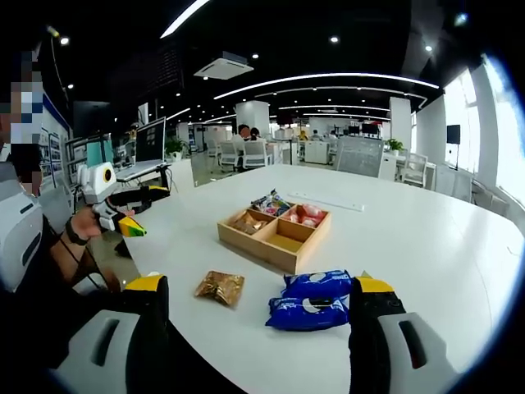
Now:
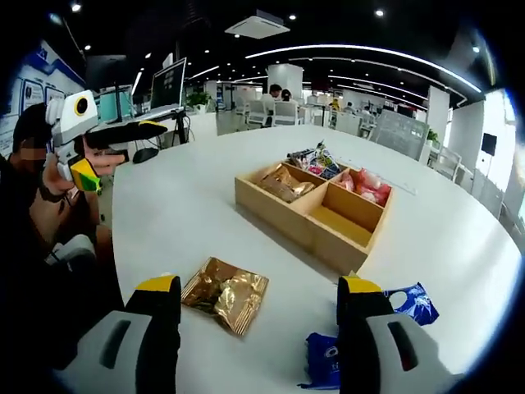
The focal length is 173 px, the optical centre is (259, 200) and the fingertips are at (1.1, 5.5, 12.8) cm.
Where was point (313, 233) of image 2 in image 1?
[266, 250]
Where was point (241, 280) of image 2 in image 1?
[228, 279]
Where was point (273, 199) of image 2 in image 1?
[241, 234]
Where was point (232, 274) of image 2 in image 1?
[223, 277]
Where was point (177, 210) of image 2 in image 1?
[180, 248]
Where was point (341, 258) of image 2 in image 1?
[286, 262]
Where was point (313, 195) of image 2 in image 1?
[267, 228]
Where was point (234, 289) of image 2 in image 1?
[225, 284]
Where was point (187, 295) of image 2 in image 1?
[200, 291]
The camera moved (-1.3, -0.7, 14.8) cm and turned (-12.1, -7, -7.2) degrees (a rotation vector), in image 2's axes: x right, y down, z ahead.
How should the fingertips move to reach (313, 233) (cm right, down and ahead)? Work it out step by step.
Same point in image 1: (266, 250)
Lens distortion: too large to triangulate
Estimated depth ~ 17.7 cm
Right of the camera ~ 5.9 cm
Down from the camera ~ 3.5 cm
From the fingertips = (right, down, depth) - fingertips = (5.9, 3.5, 17.7) - (1.1, 5.5, 12.8) = (4.8, -2.0, 4.9) cm
Between the fingers? no
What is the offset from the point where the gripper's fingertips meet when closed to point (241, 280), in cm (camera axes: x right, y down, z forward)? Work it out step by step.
Same point in image 1: (228, 279)
Lens distortion: small
Corrected for the turn = (228, 279) rotated by (12.1, 7, 7.2) degrees = (244, 235)
Disparity in y = 235 - 280 = -45 px
Pixels from centre = 235 - 200 = 35 px
Depth = (focal length * move down - pixels from centre * move ahead) / disparity = (173 * (-0.7) - 35 * 14.8) / (-45) = (-121.1 - 518) / (-45) = -639.1 / (-45) = 14.2 cm
Right of the camera ~ -1.6 cm
Down from the camera ~ 7.1 cm
From the fingertips = (right, down, depth) - fingertips = (-1.6, 7.1, 14.2) - (1.1, 5.5, 12.8) = (-2.7, 1.6, 1.4) cm
Between the fingers? maybe
